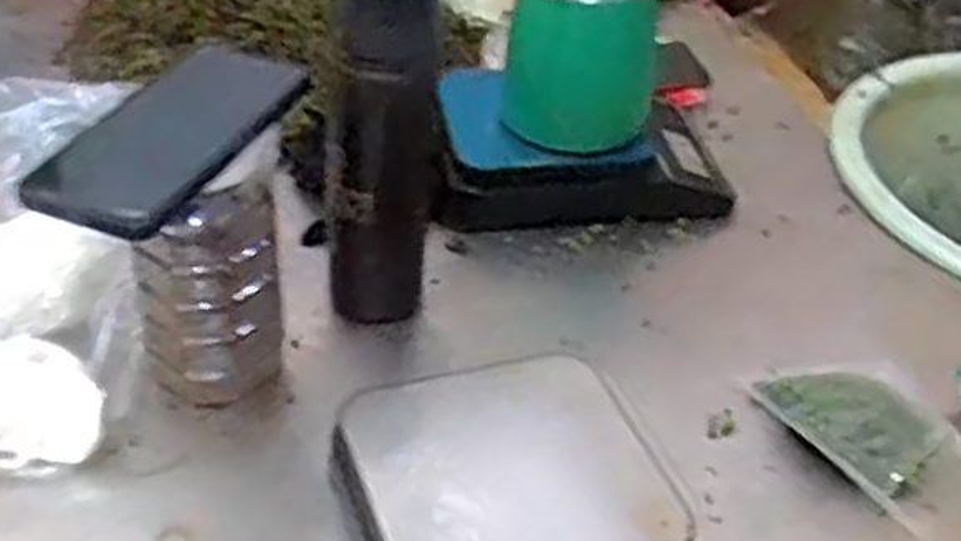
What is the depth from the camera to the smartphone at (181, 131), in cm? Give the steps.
Edges: (67, 222), (277, 59)
True size parallel to the image plane ≈ 13.4 cm
Size in the image = √((277 − 67)² + (222 − 59)²) = 266 px
Focal length ≈ 1110 px
Depth = focal length × true size ÷ size in the image = 1110 × 13.4 ÷ 266 = 55.9 cm
